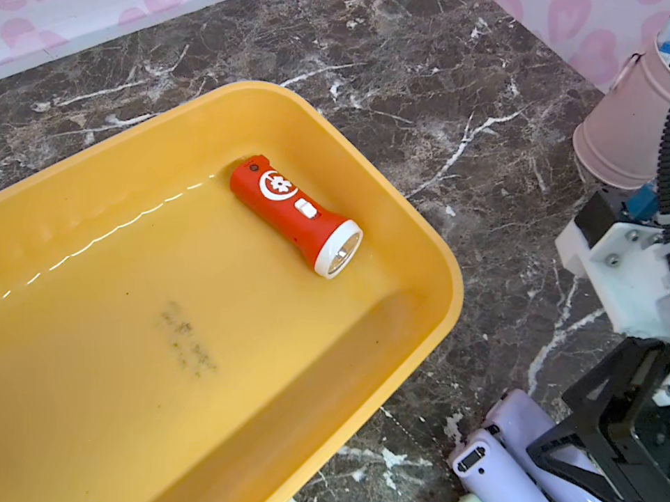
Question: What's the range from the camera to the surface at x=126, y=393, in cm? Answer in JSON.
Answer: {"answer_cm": 31.2}

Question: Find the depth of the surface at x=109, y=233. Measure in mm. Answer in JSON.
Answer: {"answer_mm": 362}

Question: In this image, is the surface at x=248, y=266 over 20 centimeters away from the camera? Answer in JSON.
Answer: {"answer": true}

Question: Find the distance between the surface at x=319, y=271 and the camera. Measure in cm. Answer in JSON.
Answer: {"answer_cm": 36.8}

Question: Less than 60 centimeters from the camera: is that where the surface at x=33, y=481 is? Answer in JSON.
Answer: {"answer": true}

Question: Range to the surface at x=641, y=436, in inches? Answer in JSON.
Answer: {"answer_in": 9.3}

